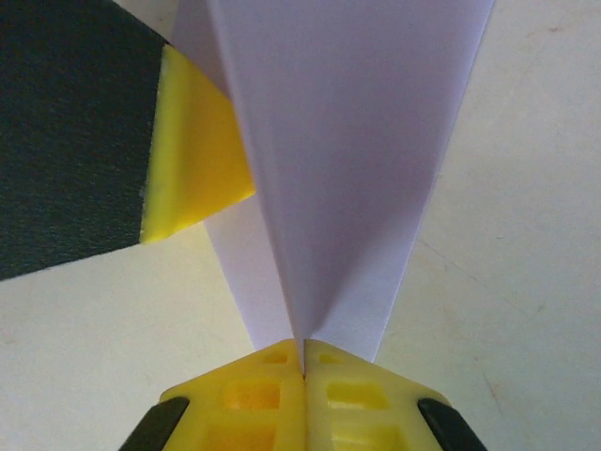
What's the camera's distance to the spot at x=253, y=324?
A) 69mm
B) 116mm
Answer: B
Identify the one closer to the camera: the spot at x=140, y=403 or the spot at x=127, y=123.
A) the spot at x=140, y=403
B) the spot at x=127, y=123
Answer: B
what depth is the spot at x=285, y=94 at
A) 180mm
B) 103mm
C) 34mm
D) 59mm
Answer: B
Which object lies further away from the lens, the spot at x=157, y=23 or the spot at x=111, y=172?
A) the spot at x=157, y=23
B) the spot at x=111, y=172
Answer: A
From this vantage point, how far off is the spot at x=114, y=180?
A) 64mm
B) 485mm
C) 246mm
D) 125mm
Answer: A
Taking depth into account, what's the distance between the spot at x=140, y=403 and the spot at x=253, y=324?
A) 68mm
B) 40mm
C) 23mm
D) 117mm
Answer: A
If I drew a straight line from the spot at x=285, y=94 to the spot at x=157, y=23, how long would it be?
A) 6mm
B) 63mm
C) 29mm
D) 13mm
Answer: B
